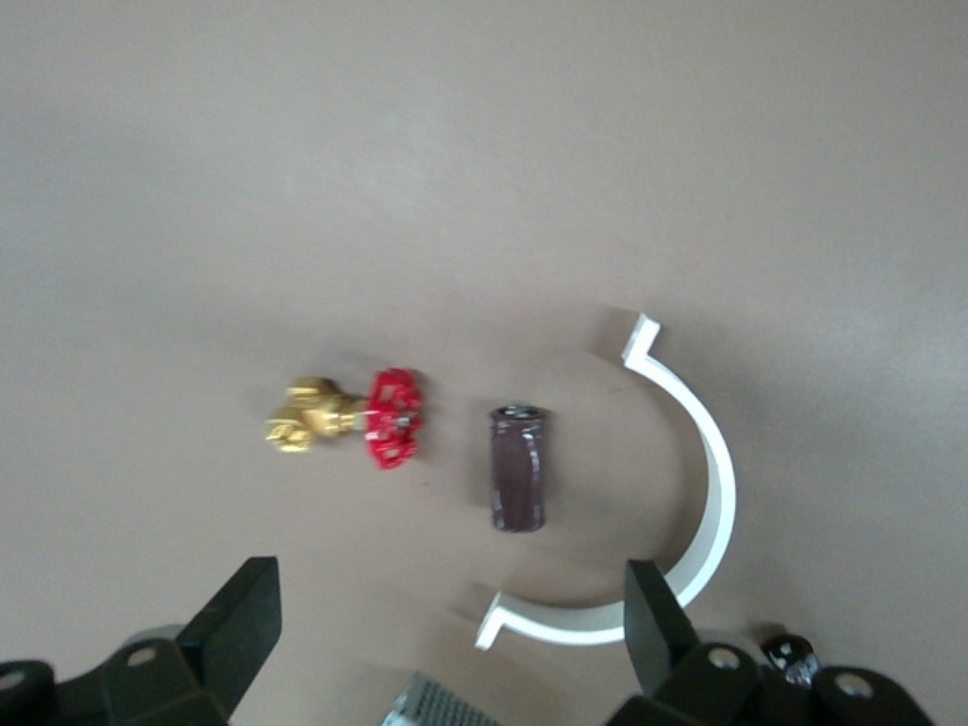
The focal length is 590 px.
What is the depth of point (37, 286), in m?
0.341
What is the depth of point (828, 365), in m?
0.299
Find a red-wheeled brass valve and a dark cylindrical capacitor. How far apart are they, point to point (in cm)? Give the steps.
Red-wheeled brass valve: at (318, 409), depth ≈ 30.5 cm
Dark cylindrical capacitor: at (516, 424), depth ≈ 30.0 cm
Gap in the image plane ≈ 10.3 cm
Depth gap = 30.5 - 30.0 = 0.5 cm
Total distance = sqrt(gap in the image plane^2 + depth gap^2) = sqrt(10.3^2 + 0.5^2) = 10.3 cm
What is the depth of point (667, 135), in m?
0.290
